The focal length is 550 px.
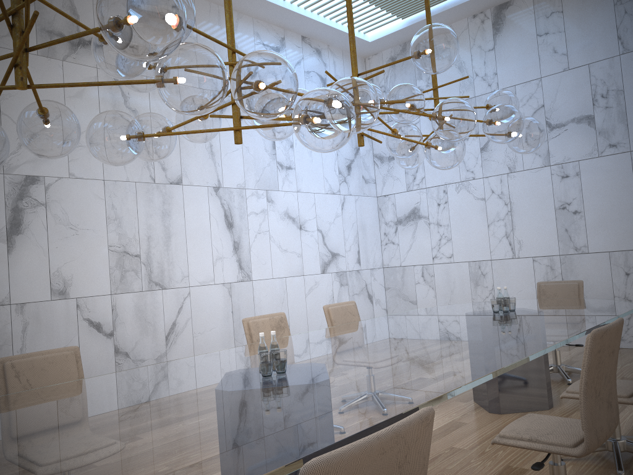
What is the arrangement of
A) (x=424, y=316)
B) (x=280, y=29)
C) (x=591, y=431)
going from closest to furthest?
(x=591, y=431)
(x=424, y=316)
(x=280, y=29)

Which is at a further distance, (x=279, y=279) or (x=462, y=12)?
(x=462, y=12)

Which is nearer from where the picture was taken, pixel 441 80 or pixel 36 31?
pixel 36 31

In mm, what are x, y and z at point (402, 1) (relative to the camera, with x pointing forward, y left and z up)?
(7964, -1244, 3426)

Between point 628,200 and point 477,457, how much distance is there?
189 inches

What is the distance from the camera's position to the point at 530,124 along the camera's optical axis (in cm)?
402

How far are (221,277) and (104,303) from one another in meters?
1.58

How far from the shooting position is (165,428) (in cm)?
199

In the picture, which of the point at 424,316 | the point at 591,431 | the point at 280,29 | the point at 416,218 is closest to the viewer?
the point at 591,431

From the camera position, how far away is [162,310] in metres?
6.37

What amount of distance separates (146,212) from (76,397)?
153 inches

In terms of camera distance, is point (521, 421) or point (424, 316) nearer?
point (521, 421)

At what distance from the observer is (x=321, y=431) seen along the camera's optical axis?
5.92 feet

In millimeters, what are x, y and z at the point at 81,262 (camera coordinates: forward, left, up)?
(5724, 2456, -261)

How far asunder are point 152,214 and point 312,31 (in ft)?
13.3

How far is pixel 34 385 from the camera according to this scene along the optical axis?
325cm

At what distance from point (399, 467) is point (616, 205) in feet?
22.7

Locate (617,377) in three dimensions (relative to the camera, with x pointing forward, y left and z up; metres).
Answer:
(5.57, -3.06, -1.42)

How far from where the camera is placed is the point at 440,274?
8836 millimetres

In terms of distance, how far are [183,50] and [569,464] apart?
331 centimetres

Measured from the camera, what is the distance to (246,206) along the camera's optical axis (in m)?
7.44

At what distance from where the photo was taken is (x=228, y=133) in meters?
7.33

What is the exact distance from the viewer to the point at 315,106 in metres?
2.29
